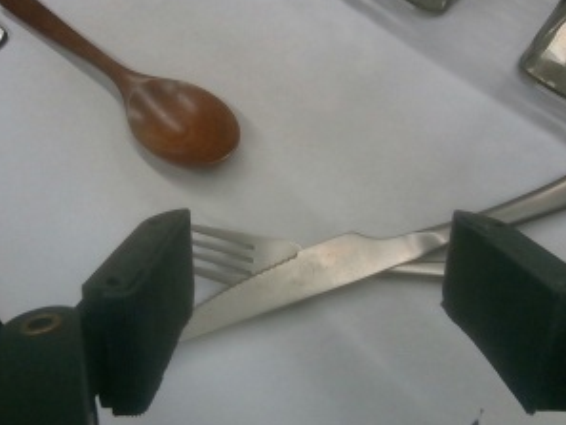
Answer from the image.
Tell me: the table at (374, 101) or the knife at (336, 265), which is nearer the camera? The knife is nearer.
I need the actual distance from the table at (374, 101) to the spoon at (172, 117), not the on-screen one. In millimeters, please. approx 101mm
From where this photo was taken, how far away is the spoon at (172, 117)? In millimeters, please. Roughly 188mm.
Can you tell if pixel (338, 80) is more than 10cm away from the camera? Yes.
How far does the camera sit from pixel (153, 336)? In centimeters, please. Pixel (153, 336) sits about 7.3cm away.
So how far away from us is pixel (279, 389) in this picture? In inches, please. Pixel (279, 389) sits about 6.4in away.
